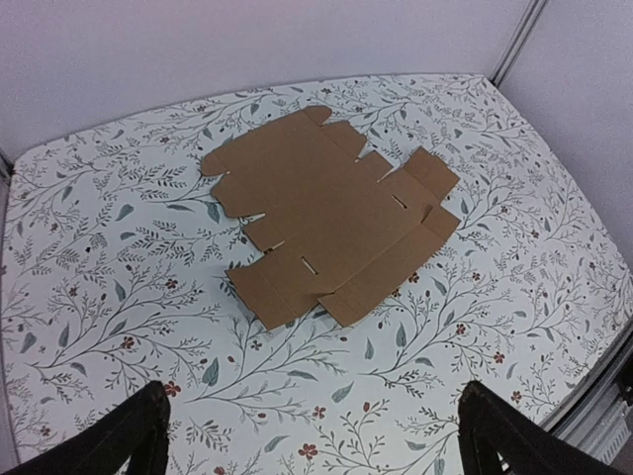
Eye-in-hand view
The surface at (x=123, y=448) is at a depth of 6 cm.
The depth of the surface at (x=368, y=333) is 39 cm.
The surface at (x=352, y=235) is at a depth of 45 cm.
